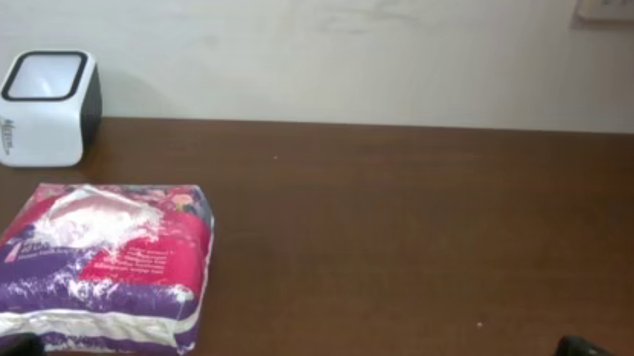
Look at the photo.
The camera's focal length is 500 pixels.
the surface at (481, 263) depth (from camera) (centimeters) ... 40.1
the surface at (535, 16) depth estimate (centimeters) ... 58.7
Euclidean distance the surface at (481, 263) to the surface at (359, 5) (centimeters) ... 32.6
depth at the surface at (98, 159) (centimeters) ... 51.5
